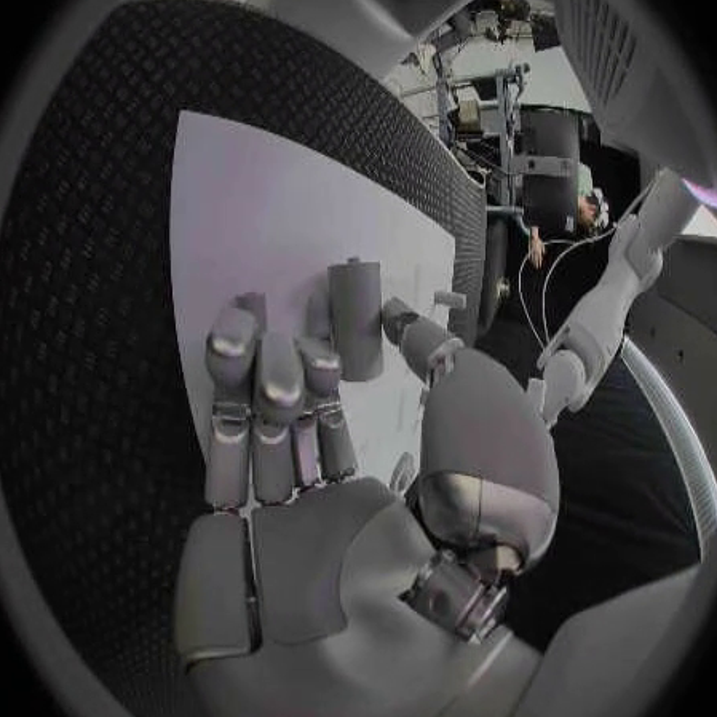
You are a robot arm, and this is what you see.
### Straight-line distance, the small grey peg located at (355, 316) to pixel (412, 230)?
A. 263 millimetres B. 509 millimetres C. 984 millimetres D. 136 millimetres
D

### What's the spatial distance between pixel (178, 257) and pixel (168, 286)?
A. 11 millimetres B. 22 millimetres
A

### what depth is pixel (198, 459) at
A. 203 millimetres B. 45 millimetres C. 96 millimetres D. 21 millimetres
C

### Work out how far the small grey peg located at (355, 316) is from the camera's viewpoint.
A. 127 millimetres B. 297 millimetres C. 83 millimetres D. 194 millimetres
A

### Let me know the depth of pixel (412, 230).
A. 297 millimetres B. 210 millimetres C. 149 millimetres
B

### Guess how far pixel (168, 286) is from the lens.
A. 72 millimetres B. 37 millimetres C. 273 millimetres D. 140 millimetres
A

